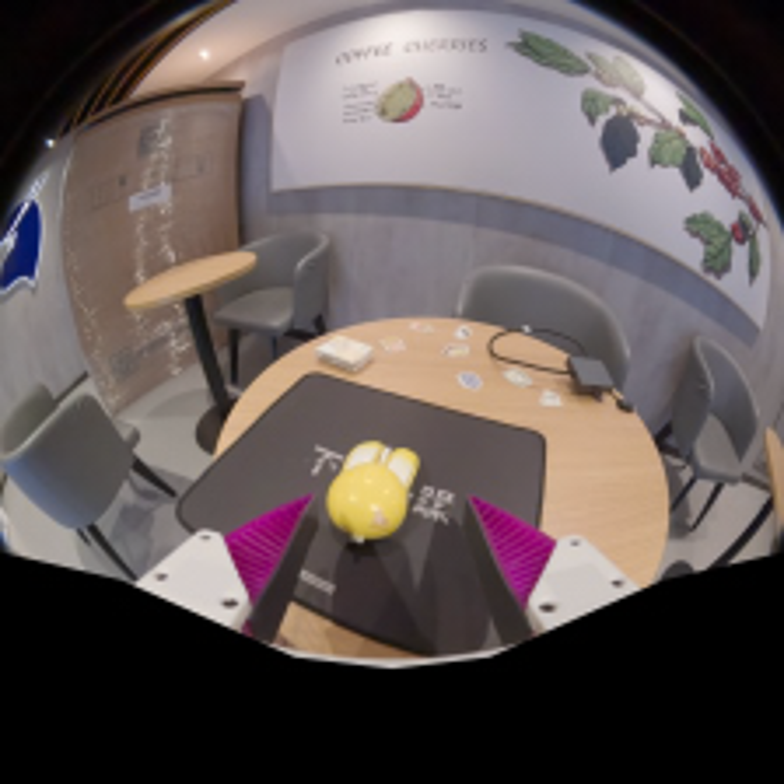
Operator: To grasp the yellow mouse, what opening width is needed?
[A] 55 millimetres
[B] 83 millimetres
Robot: A
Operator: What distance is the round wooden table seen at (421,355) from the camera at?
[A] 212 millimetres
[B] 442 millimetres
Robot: B
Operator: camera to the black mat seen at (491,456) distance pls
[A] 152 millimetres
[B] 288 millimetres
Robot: B
